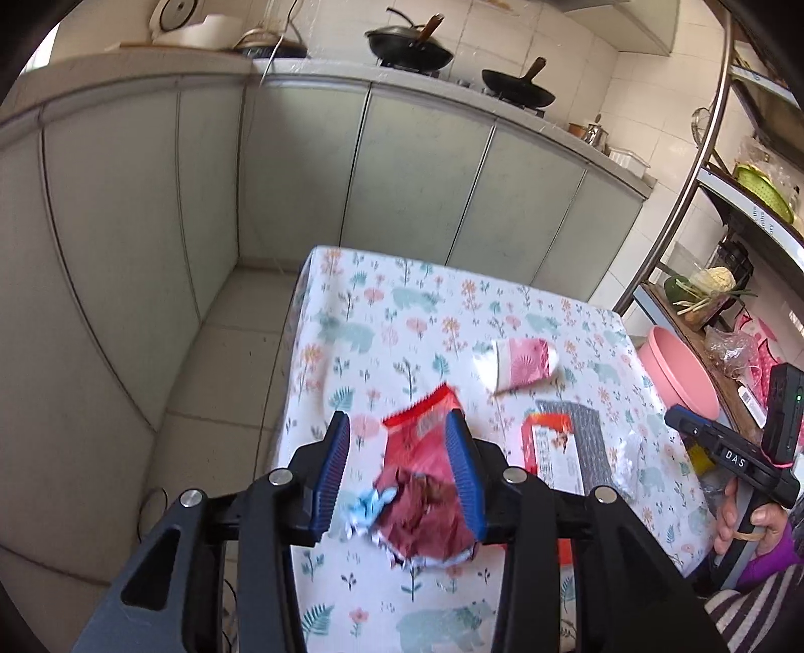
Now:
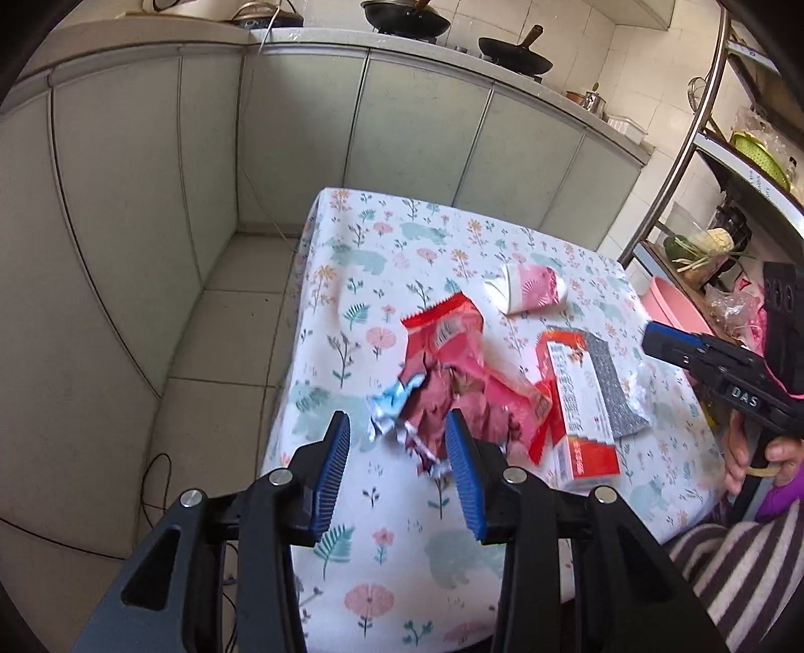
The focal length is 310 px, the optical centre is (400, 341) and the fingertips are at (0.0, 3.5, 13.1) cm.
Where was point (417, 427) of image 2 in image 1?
[388, 537]
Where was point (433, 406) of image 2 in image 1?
[403, 521]
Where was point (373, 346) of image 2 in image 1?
[356, 435]
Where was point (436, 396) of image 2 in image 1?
[406, 511]
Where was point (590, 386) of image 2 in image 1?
[571, 473]
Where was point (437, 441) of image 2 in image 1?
[407, 546]
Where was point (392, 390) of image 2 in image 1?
[367, 497]
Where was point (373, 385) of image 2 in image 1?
[354, 477]
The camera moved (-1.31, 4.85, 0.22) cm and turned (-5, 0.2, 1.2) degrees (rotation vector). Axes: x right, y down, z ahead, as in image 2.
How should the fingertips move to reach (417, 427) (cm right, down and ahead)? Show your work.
Same point in image 1: (388, 537)
Lens distortion: too large to triangulate
Estimated depth ≈ 14.5 cm
Right of the camera = (x - centre x) × depth / focal length = (417 - 400) × 14.5 / 310 = 0.8 cm
Down from the camera = (y - centre y) × depth / focal length = (427 - 341) × 14.5 / 310 = 4.0 cm
From the fingertips = (right, down, depth) - fingertips = (0.8, 4.0, 14.5) - (0.0, 3.5, 13.1) = (0.8, 0.5, 1.4) cm
Would closing now pinch that exact spot? maybe
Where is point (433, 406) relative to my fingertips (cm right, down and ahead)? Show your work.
Same point in image 1: (403, 521)
Lens distortion: too large to triangulate
Estimated depth ≈ 14.5 cm
Right of the camera = (x - centre x) × depth / focal length = (433 - 400) × 14.5 / 310 = 1.5 cm
Down from the camera = (y - centre y) × depth / focal length = (406 - 341) × 14.5 / 310 = 3.0 cm
From the fingertips = (right, down, depth) - fingertips = (1.5, 3.0, 14.5) - (0.0, 3.5, 13.1) = (1.5, -0.5, 1.4) cm
Would closing now pinch that exact spot? maybe
